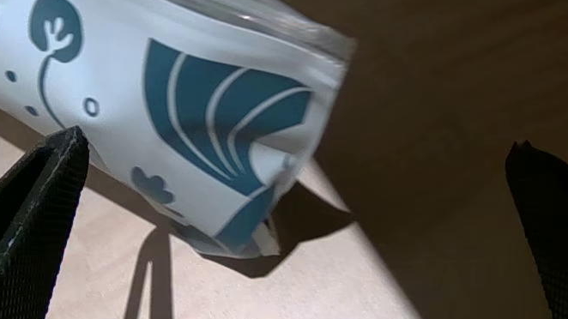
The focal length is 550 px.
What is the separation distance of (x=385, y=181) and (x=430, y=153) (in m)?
0.018

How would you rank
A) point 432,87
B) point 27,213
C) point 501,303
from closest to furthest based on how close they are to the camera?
1. point 27,213
2. point 501,303
3. point 432,87

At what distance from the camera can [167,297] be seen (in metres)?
0.171

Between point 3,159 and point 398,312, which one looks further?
point 3,159

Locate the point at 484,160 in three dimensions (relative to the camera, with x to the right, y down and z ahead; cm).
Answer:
(6.4, 0.0, 18.2)

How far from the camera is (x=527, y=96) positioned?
190 millimetres

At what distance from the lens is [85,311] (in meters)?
0.171

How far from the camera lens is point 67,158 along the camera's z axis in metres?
0.103

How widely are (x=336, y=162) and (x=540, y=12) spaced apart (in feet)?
0.309

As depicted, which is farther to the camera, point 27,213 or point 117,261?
point 117,261

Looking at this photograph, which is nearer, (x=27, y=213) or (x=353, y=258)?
(x=27, y=213)

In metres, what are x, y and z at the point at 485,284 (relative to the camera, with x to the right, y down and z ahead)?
(0.058, 0.036, 0.164)

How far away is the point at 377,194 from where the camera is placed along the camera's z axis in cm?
18.1

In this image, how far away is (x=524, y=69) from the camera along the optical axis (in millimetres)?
195

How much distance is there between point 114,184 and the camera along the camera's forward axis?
0.191 meters

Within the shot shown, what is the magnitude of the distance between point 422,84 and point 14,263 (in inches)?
5.99

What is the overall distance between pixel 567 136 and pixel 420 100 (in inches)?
1.85

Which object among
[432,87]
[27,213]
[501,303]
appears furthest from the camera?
[432,87]

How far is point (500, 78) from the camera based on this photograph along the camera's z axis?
0.195 m

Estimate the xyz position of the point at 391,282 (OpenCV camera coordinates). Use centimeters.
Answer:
(3.2, 3.7, 16.7)

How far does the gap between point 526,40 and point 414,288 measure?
0.099 m

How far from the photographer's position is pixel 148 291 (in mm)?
173

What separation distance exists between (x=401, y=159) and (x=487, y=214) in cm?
3.1
